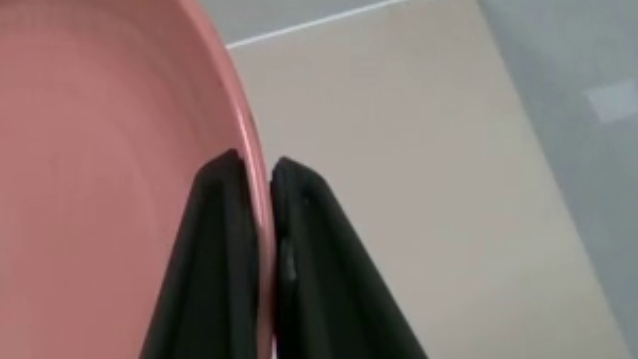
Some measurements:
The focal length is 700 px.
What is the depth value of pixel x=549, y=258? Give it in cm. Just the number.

39.2

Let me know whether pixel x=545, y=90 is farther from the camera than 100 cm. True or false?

false

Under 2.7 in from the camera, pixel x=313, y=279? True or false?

false

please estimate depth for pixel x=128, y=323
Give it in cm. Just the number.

13.9

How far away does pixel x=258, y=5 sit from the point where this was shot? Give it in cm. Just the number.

68.7

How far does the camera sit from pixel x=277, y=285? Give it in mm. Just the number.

100

